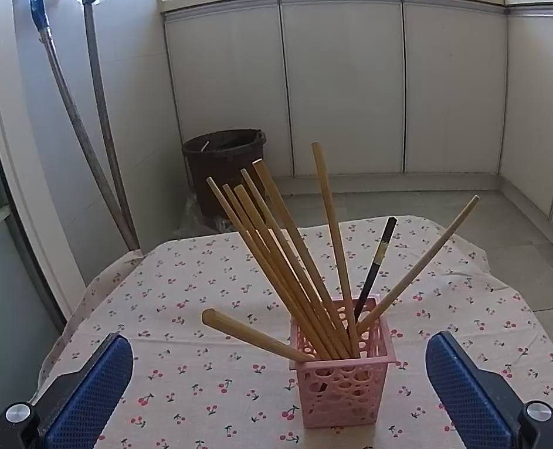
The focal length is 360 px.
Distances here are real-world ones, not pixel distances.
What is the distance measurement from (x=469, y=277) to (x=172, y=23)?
1.158 meters

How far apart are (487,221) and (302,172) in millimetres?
679

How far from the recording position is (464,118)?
3.704 ft

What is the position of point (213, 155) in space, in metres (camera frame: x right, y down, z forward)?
(-0.174, -0.194, 0.985)

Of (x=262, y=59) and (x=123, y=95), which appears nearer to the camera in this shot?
(x=123, y=95)

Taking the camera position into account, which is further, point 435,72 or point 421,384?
point 435,72

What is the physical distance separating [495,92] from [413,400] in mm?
1191

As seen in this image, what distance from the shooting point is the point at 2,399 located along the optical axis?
0.308 m

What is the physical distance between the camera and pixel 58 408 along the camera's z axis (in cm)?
6.8

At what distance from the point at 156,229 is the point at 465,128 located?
110.5 centimetres

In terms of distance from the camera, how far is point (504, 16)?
924 millimetres

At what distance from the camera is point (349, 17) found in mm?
1014

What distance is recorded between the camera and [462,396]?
8.0 centimetres

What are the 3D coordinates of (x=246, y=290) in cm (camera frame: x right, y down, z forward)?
(-4.0, 8.7, 47.3)

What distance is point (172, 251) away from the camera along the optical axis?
59.5 centimetres

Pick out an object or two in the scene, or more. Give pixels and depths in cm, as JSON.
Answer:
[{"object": "holder", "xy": [340, 387], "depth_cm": 25.4}]

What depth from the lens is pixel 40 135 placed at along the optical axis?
1.741 ft

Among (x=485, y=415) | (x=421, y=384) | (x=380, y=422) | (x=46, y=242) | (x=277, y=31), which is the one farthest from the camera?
(x=277, y=31)
